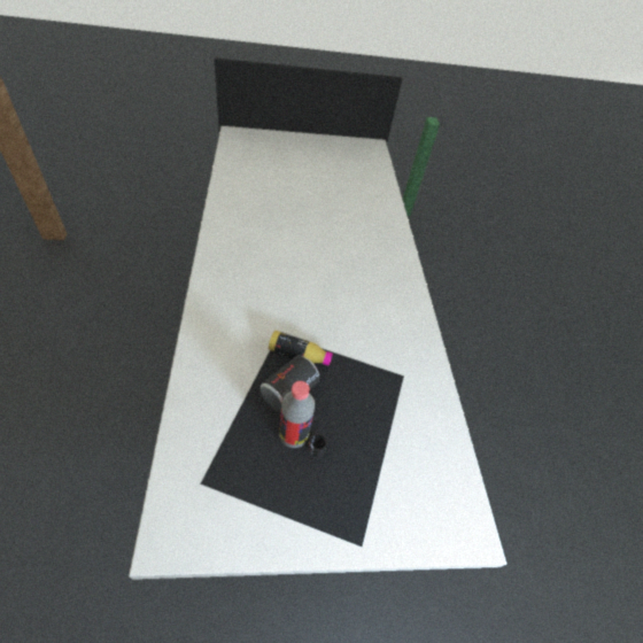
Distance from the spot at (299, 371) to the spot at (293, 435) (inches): 5.4 inches
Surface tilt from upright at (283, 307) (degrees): 90 degrees
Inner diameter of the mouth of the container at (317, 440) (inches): 1.2 inches
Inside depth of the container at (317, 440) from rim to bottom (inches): 1.1 inches
